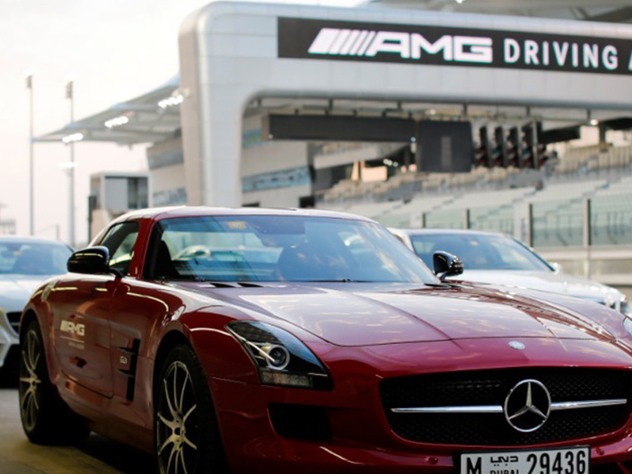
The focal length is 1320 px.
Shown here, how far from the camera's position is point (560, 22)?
31223 mm

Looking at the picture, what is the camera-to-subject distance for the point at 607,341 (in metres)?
5.75

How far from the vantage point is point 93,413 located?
7.14 meters

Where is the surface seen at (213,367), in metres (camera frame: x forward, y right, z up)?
(5.42, -0.42, -0.54)

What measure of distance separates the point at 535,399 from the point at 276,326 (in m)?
1.09

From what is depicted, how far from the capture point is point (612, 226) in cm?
3406

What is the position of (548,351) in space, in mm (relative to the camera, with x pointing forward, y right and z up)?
(5387, 951, -469)

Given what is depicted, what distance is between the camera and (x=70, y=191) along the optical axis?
61.0 metres

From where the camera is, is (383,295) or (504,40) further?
(504,40)

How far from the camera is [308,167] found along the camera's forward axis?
6764 centimetres

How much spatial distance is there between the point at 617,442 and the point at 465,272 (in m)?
8.13

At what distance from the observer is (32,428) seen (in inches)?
329

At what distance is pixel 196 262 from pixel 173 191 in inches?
2581

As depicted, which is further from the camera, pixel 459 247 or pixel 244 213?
pixel 459 247

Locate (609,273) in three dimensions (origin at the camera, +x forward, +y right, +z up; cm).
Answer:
(3425, 764, -95)

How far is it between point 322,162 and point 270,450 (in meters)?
63.2

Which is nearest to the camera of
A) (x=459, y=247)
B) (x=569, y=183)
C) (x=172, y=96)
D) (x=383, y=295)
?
(x=383, y=295)

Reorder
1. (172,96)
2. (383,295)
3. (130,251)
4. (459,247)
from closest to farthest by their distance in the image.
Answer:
(383,295), (130,251), (459,247), (172,96)

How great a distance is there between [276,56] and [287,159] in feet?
132

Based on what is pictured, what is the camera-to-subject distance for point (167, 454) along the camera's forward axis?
19.0 feet

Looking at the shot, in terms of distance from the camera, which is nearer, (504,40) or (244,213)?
(244,213)

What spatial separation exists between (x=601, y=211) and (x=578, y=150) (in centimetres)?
2449

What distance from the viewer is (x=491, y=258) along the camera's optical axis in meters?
14.2
